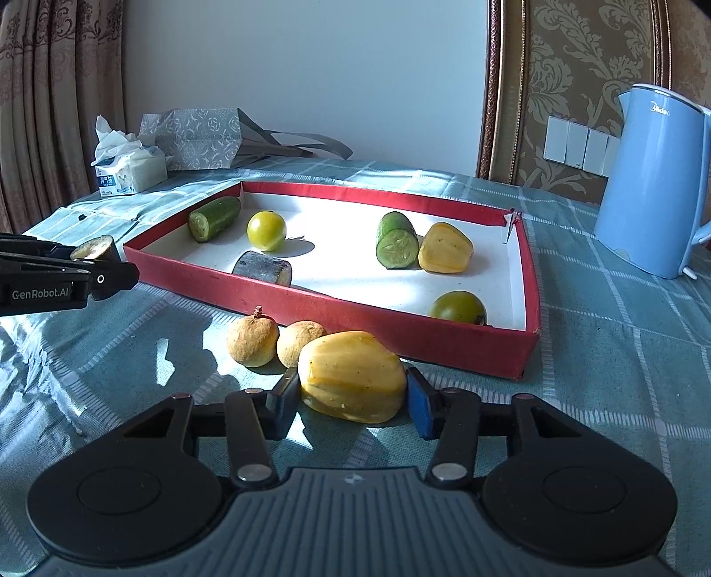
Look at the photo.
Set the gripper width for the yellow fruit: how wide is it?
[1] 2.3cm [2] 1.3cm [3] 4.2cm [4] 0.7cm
3
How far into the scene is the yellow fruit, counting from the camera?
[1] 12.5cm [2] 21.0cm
1
